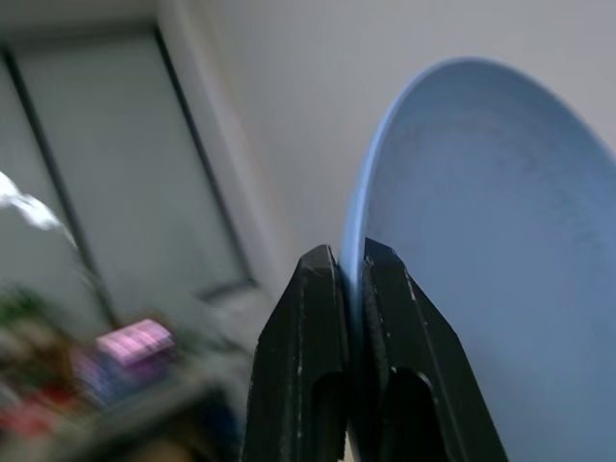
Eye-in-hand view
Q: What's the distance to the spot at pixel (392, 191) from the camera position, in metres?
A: ~0.117 m
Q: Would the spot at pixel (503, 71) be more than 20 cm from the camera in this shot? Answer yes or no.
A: no
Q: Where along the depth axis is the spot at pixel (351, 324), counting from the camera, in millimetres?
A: ~71 mm
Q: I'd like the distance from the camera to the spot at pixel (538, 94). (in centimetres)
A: ~15.3 cm
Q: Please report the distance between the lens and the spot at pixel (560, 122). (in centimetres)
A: ~15.9 cm
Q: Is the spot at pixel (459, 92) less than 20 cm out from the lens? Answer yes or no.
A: yes
